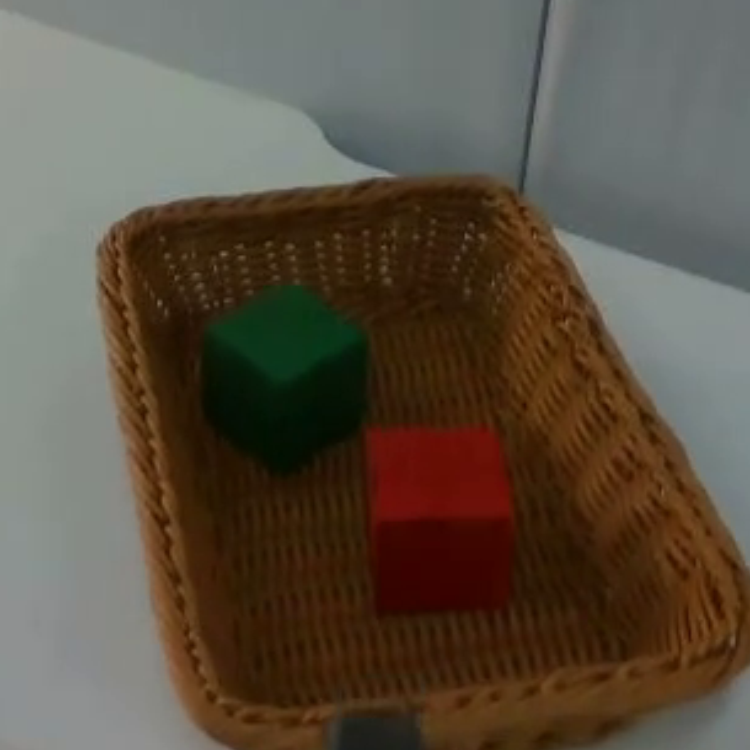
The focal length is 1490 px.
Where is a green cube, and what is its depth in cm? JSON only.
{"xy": [281, 357], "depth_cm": 58.7}
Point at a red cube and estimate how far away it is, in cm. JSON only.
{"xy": [441, 500], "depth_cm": 52.8}
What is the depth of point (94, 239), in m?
0.750
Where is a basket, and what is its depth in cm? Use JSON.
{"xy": [638, 615], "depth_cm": 53.8}
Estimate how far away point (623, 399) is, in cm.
56.5
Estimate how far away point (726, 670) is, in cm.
46.7
